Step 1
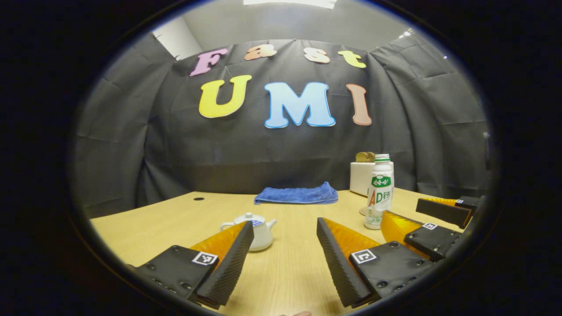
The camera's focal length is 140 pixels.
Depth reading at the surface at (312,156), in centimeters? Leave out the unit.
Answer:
76.0
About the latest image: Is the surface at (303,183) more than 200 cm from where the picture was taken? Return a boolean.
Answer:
False
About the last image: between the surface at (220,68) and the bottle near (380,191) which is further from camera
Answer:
surface at (220,68)
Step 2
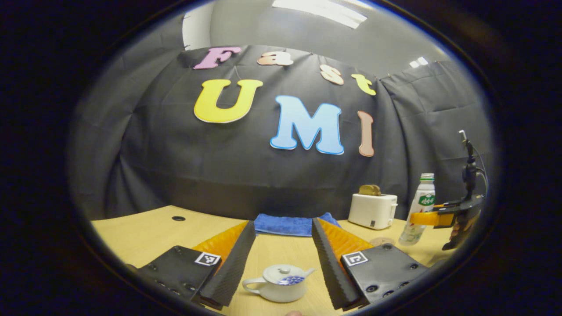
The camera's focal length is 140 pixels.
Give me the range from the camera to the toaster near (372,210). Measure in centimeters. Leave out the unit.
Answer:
51.7
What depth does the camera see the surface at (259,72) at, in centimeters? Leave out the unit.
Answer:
74.0
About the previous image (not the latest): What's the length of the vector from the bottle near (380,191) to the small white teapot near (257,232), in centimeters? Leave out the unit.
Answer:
29.9
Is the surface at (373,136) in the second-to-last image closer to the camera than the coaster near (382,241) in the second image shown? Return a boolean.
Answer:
False
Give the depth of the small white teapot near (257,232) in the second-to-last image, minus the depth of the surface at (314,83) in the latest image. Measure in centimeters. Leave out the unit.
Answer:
-54.8
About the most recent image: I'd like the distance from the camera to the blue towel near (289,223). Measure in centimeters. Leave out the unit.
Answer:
55.2
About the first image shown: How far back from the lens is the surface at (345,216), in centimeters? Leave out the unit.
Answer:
41.0
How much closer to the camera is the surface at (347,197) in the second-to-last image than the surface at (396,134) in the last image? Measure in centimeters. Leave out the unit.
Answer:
20.3
